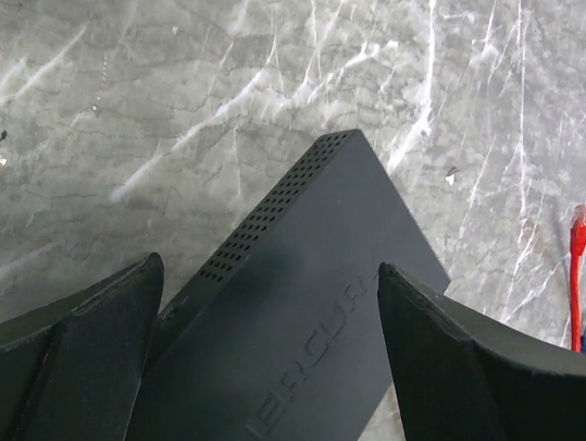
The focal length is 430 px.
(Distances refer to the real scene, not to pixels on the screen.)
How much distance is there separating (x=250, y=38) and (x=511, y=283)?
0.252m

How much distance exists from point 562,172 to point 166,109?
333 mm

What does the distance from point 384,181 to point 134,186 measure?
0.103 meters

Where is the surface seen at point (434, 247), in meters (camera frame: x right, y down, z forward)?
(0.084, 0.016, 0.253)

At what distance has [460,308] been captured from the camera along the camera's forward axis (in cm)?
10.3

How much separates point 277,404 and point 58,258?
0.092 m

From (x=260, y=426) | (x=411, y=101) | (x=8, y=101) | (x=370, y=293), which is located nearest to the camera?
(x=8, y=101)

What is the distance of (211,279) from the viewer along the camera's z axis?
0.503 feet

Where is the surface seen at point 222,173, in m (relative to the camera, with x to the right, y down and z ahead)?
(-0.028, -0.019, 0.170)

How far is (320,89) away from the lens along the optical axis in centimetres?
19.8

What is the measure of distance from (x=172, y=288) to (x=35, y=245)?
48mm

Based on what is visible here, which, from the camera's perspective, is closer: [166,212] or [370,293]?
[166,212]

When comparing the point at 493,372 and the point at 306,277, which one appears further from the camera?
the point at 306,277

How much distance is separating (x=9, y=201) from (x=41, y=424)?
78 millimetres

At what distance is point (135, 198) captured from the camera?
0.493 ft

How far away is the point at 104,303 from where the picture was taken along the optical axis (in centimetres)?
10.3

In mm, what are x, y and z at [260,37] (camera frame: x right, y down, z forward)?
(-14, -77, 178)

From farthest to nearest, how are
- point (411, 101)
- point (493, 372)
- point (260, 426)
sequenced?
point (411, 101) > point (260, 426) > point (493, 372)

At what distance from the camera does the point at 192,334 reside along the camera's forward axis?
13.8 cm

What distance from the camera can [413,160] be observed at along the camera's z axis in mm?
239

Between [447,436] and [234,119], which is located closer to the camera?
[447,436]

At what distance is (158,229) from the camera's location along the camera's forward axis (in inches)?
6.12

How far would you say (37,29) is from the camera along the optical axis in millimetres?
130
